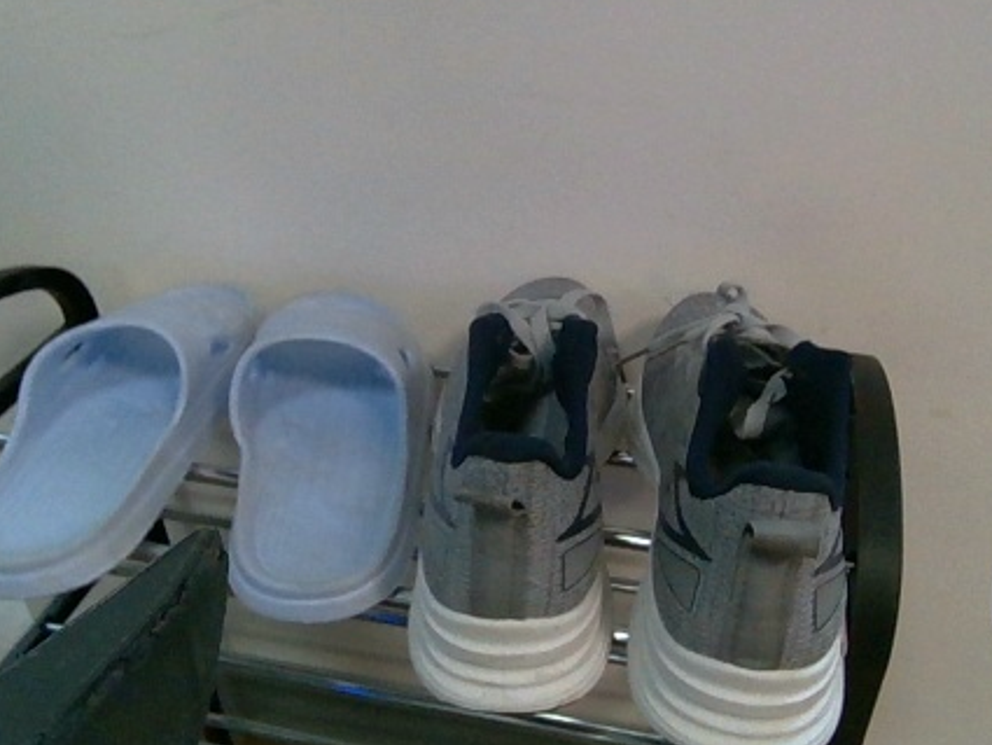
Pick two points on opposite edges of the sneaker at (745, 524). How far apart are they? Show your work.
Real size ≈ 6.9 cm
Edges: (656, 521), (838, 529)
Size in the image = √((838 - 656)² + (529 - 521)²) = 182 px
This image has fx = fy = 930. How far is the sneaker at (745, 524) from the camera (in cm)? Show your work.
Depth = focal length · real size / size in the image = 930 · 6.9 / 182 = 35.3 cm
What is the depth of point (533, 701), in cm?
36.9
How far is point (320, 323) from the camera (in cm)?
51.6
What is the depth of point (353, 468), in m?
0.479
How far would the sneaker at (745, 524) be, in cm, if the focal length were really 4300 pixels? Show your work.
Depth = focal length · real size / size in the image = 4300 · 6.9 / 182 = 163.0 cm
